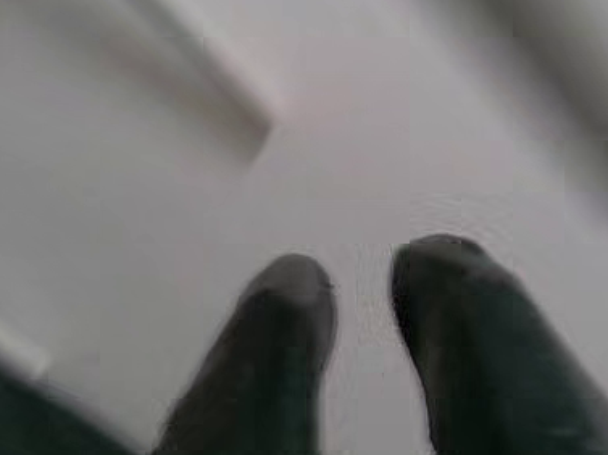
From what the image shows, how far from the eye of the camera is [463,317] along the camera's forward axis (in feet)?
0.24

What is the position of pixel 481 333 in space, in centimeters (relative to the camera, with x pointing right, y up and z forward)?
(1.9, -1.1, 6.9)

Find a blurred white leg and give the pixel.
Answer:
[549,39]

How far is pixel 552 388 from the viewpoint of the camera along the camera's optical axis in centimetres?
6.4

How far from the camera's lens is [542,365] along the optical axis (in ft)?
0.22

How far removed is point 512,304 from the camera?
0.07 meters

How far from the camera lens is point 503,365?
0.07 meters

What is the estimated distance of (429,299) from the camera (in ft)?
0.27

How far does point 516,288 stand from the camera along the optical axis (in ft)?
0.26

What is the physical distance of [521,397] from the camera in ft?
0.21
